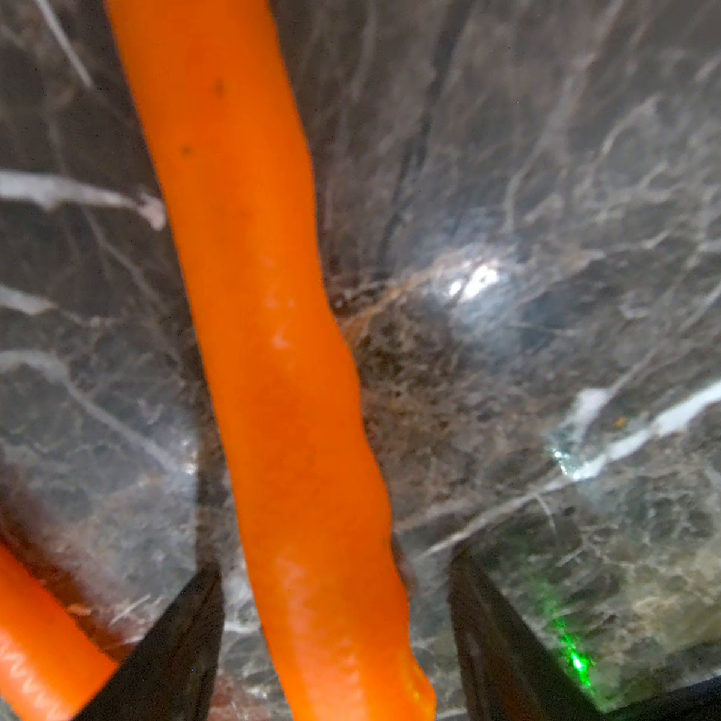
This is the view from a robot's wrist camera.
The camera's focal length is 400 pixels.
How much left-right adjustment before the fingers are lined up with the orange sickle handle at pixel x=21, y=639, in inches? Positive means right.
-2.6
